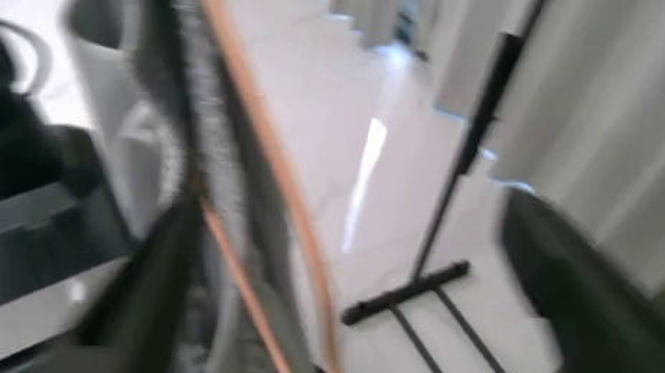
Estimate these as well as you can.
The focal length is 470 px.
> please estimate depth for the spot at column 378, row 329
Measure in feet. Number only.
4.0
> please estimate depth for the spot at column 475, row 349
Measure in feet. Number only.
3.9
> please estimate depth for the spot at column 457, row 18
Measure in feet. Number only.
5.5
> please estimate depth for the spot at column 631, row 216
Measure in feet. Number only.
4.2
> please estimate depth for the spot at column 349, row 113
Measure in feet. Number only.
6.0
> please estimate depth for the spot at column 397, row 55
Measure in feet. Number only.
7.1
